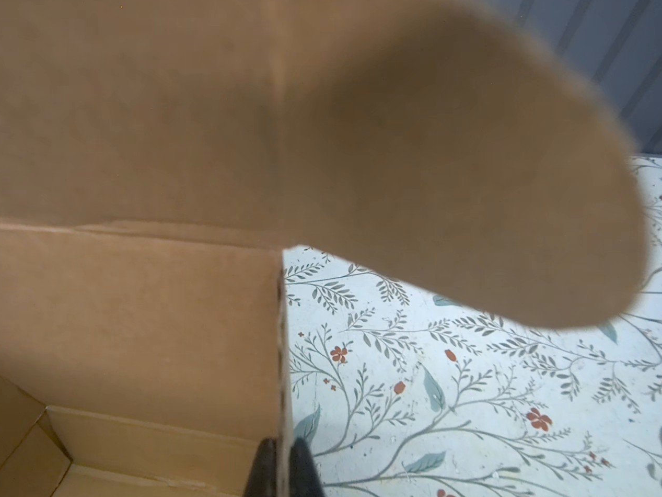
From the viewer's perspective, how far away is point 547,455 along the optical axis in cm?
24.5

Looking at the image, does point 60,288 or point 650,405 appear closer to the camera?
point 60,288

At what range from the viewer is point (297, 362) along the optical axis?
0.874 ft

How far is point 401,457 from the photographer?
0.231 m

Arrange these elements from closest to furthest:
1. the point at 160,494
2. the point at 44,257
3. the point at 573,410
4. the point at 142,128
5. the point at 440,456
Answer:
the point at 142,128 < the point at 44,257 < the point at 160,494 < the point at 440,456 < the point at 573,410

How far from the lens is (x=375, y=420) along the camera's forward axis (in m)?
0.244

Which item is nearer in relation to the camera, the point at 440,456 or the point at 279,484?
the point at 279,484

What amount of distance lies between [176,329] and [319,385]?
0.189m

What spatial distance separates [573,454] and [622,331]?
0.124 metres

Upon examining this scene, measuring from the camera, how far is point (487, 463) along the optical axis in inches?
9.30

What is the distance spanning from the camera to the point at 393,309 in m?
0.310

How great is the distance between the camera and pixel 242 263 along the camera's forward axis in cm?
6.4

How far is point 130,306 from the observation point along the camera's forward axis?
79 mm

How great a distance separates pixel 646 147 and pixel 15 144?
0.670 metres

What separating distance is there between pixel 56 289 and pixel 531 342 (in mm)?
324

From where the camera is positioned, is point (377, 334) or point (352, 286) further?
point (352, 286)

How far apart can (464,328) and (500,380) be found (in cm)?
4.4

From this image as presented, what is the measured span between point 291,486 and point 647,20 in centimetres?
56.0

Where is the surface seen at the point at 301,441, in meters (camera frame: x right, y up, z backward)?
(-0.008, -0.048, -0.091)

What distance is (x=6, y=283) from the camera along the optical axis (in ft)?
0.253

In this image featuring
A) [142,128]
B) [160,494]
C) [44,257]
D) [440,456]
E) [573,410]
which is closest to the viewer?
[142,128]

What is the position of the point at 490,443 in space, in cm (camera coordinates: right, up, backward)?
(10.4, -12.1, -24.5)

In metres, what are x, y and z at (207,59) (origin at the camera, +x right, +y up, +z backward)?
(-0.014, 0.019, -0.038)
